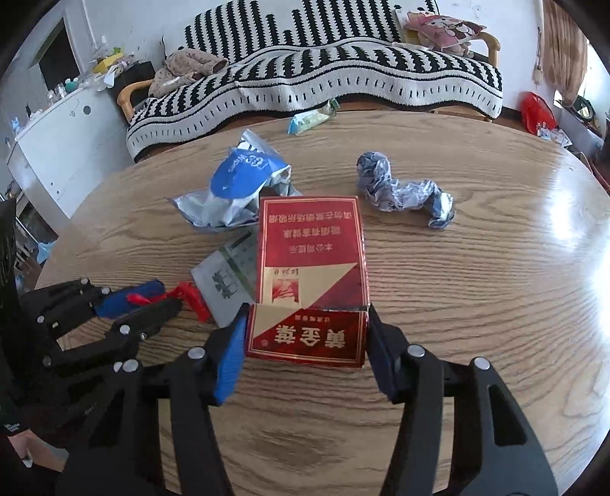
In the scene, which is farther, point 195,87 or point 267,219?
point 195,87

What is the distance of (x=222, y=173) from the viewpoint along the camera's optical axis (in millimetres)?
147

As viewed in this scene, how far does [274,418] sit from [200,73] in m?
1.204

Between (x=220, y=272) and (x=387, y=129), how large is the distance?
0.825 ft

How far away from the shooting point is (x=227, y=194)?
13.8cm

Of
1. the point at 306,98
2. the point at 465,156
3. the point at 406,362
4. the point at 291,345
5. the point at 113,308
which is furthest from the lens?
the point at 306,98

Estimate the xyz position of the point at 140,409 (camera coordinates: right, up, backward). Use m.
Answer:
(-0.051, -0.049, -0.045)

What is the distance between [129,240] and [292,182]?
0.668ft

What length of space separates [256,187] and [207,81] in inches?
34.84

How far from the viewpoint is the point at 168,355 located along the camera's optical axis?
131 millimetres

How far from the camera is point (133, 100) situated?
73.0cm

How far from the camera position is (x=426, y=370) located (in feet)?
0.209

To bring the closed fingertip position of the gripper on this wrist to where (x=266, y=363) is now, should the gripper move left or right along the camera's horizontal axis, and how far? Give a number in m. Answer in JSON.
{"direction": "left", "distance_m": 0.024}

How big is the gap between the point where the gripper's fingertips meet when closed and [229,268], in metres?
0.061

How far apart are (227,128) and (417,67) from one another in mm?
733

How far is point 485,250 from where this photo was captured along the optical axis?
0.136 meters

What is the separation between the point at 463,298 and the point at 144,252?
0.278 m

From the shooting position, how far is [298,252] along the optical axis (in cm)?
11.6

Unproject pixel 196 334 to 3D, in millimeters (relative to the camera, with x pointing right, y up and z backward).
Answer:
(-74, -58, -138)

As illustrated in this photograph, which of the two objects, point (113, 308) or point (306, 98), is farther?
point (306, 98)

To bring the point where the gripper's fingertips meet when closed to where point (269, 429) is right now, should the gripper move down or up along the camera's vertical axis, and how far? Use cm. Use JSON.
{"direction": "down", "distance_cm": 6.1}

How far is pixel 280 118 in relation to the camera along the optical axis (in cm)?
71.9

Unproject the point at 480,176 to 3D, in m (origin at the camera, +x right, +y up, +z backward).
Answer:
(0.179, 0.075, -0.182)

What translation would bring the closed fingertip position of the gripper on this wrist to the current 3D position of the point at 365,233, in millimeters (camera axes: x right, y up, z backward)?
(42, 48, -35)

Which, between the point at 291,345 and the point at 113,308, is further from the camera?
the point at 113,308

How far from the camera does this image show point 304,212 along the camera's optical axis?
0.124 m

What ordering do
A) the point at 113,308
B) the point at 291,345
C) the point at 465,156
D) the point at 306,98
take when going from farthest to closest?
the point at 306,98 > the point at 465,156 > the point at 113,308 > the point at 291,345
